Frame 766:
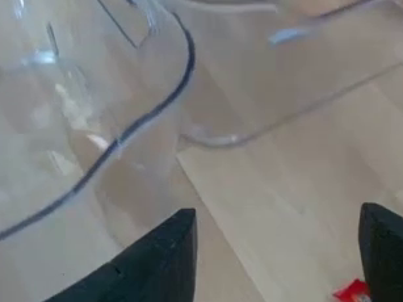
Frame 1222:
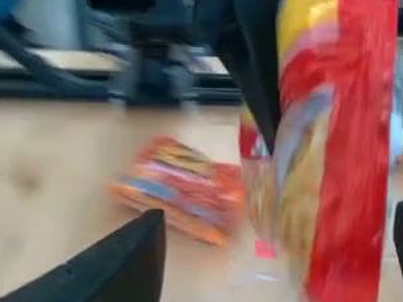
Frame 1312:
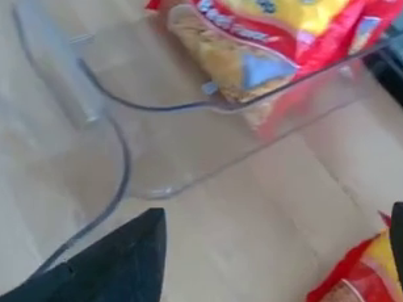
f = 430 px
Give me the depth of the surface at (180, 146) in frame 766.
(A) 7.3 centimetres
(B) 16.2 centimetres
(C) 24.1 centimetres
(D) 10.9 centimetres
C
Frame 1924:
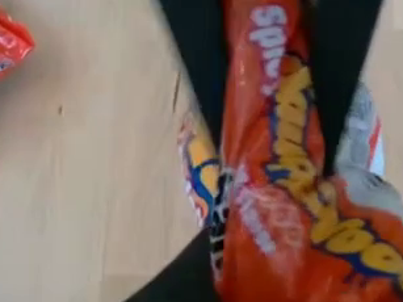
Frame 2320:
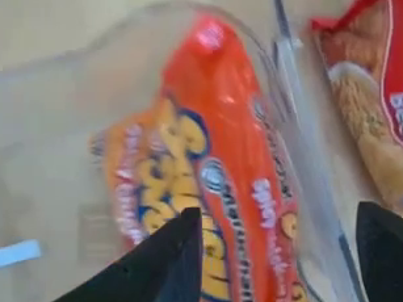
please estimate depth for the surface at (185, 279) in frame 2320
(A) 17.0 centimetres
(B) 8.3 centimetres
B
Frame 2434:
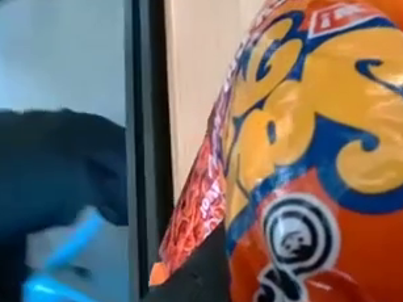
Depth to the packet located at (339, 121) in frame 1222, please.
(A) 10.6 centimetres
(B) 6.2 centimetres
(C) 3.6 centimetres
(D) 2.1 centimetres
A
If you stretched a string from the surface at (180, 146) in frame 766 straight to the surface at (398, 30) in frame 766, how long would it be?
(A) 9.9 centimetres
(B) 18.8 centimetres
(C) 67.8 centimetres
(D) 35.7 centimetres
B
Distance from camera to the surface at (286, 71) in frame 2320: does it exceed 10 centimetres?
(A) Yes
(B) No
A
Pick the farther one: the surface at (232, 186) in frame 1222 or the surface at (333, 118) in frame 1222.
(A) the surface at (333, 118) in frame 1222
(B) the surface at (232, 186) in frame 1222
B
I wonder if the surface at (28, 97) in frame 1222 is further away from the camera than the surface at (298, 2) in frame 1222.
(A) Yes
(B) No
A
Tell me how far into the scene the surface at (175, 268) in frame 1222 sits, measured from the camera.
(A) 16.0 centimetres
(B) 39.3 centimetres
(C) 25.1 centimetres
B
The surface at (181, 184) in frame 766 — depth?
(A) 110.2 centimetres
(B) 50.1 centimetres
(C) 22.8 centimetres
C
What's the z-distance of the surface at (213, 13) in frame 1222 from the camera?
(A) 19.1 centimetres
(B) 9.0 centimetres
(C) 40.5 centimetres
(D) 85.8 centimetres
A
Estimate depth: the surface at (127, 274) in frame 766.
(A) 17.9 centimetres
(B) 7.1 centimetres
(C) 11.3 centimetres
B
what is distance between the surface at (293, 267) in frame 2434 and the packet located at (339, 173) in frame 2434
1.5 centimetres.
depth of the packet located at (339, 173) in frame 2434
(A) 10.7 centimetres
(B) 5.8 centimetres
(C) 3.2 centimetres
B
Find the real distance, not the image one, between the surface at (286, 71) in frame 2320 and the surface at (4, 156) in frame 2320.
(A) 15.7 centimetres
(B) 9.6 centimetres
A
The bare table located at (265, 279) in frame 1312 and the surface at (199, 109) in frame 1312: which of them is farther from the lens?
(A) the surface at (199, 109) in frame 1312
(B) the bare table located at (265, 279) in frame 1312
A
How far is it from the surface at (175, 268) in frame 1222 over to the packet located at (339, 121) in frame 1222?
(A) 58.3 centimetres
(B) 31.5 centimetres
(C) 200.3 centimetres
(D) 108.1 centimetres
B
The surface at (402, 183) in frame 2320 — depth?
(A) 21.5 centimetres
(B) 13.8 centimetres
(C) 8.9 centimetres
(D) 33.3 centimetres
A
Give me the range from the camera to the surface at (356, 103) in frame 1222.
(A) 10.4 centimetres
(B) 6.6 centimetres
A
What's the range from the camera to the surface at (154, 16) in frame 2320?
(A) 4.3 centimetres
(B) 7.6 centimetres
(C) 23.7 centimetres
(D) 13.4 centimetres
C
